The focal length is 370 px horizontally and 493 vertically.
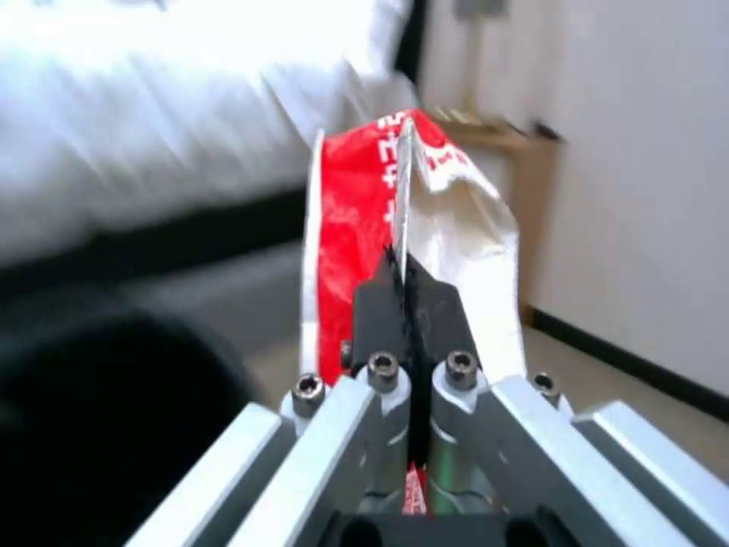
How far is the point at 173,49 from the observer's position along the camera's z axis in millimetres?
667

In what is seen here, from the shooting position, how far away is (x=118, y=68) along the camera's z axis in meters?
0.596

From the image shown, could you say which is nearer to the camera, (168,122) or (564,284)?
(168,122)

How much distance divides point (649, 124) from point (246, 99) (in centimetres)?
95.2

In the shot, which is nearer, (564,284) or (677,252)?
(677,252)

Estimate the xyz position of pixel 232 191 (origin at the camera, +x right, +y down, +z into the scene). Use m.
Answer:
(-0.278, -0.131, 0.773)

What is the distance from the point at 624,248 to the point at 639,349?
0.208 meters

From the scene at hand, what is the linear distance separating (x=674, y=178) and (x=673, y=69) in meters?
0.188

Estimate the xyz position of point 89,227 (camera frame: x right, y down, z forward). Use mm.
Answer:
(-452, -57, 599)

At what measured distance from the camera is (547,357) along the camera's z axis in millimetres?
1036

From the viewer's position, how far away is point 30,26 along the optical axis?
0.530m

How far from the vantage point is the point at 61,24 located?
1.842 feet

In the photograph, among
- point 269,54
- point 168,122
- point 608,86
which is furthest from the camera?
point 608,86

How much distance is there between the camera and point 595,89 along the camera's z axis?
3.169ft

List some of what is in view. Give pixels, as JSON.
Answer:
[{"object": "red-white snack packet", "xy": [357, 220]}]

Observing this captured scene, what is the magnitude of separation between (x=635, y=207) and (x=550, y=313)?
0.312 metres

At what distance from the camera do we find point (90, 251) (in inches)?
24.62

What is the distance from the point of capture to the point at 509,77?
1.110 meters
